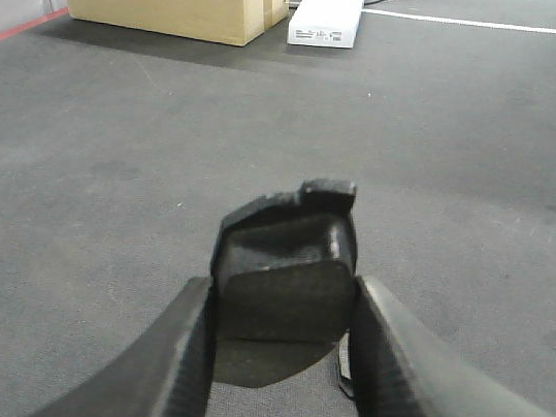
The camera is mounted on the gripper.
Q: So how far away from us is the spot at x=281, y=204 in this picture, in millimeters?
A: About 107 mm
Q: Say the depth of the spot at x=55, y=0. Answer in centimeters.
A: About 130.3 cm
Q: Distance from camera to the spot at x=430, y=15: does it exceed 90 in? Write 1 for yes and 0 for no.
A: 0
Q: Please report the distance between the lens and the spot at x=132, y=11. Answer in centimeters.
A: About 112.7 cm
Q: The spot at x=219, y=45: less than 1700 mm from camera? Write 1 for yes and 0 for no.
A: 1
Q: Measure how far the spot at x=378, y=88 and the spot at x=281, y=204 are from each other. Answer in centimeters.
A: About 85.4 cm
